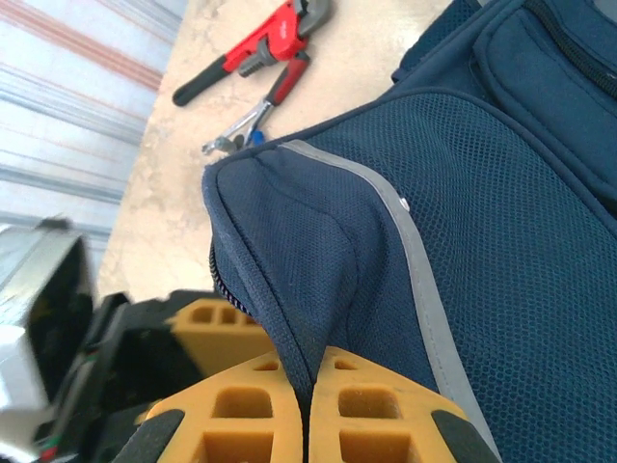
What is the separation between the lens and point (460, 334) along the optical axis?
120 mm

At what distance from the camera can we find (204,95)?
0.544 metres

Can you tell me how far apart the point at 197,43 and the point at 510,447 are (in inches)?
24.66

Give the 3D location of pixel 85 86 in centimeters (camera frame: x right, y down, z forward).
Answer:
(-34.6, -22.3, 58.9)

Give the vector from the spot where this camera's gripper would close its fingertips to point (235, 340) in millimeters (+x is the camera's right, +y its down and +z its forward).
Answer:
(-31, 15, 71)

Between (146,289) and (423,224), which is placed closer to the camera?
(423,224)

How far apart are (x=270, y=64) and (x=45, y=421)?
41.8cm

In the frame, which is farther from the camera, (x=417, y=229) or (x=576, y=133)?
(x=576, y=133)

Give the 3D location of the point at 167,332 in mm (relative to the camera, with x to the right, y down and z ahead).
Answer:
(-58, 43, 157)

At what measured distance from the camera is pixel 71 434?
125 millimetres

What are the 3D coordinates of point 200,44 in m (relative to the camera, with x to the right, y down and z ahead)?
(-0.161, -0.279, 0.572)

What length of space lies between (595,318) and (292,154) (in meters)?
0.119

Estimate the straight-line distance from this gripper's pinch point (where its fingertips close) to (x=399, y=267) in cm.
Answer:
4.3

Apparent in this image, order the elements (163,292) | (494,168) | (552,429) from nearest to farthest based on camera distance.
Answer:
(552,429) < (494,168) < (163,292)

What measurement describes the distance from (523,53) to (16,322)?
241mm

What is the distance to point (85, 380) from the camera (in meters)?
0.141

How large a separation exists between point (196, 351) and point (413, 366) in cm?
9.6

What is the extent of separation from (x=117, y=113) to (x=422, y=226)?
25.55 inches

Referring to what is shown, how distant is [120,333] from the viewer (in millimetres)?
158

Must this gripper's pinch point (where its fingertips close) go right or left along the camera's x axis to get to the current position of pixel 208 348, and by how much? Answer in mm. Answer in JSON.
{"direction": "left", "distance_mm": 43}

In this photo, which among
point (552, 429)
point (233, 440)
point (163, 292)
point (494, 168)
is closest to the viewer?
point (233, 440)

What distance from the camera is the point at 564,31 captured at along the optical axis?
19.0 centimetres

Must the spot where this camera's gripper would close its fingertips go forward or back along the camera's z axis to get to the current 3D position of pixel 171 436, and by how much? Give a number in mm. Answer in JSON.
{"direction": "back", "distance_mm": 37}

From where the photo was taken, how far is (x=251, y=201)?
0.096m

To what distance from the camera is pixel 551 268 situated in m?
0.135

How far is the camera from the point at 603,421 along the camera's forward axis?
0.113m

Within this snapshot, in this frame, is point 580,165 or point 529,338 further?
point 580,165
